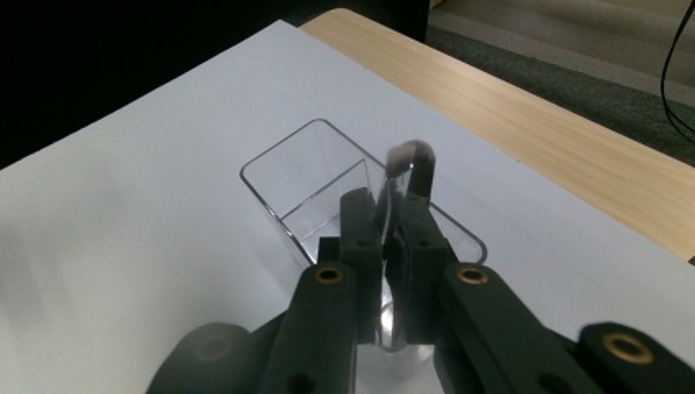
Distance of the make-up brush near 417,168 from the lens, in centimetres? The make-up brush near 417,168 sits about 15 centimetres away.
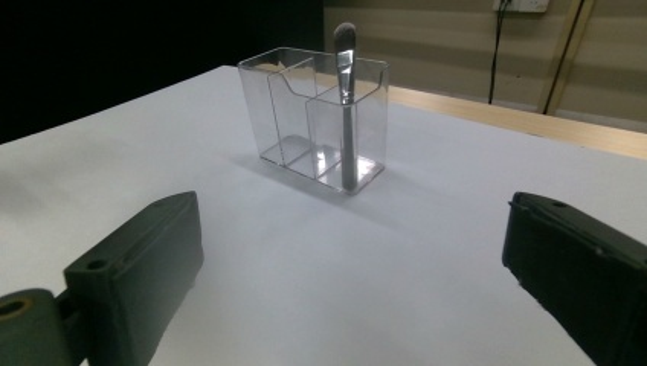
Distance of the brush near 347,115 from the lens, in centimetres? The brush near 347,115 sits about 25 centimetres away.
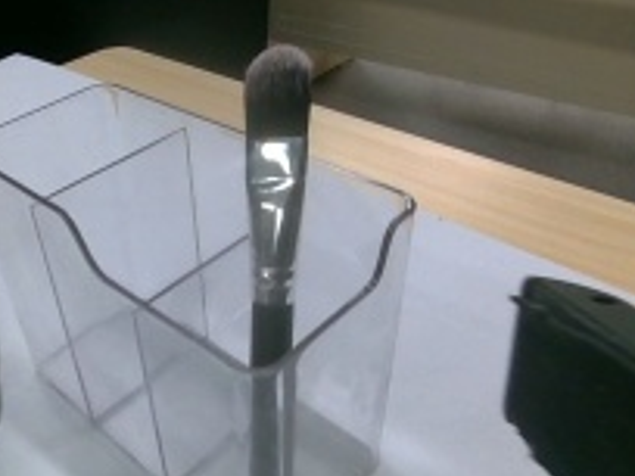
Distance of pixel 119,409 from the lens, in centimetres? Pixel 119,409 sits about 20 centimetres away.
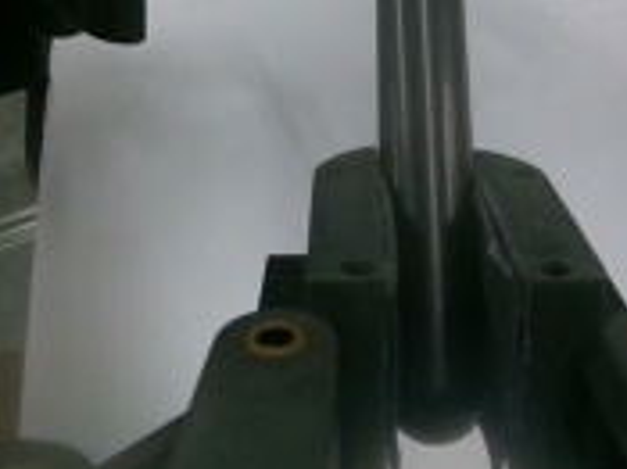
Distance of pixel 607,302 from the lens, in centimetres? Pixel 607,302 sits about 7 centimetres away.
